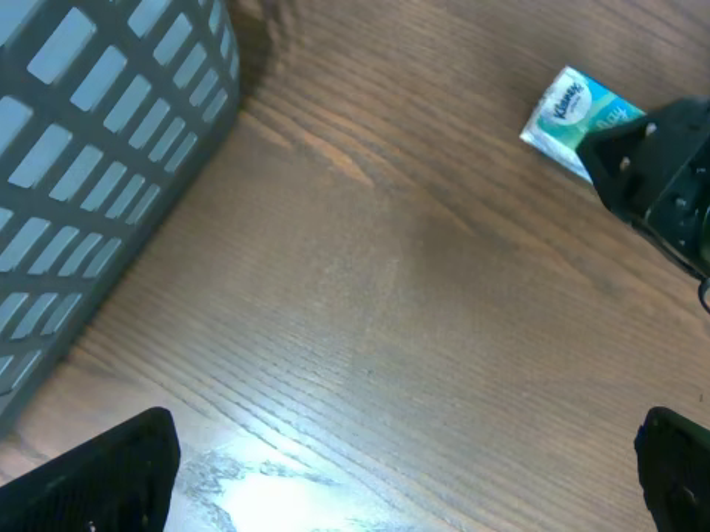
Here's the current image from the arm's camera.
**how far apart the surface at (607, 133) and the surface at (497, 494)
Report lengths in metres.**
0.231 metres

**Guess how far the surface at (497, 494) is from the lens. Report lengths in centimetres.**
29.5 centimetres

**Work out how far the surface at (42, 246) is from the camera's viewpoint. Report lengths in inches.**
8.8 inches

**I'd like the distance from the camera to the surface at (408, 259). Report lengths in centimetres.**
32.1 centimetres

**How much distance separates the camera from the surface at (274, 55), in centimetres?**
34.9 centimetres

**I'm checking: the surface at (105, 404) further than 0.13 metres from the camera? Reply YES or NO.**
YES

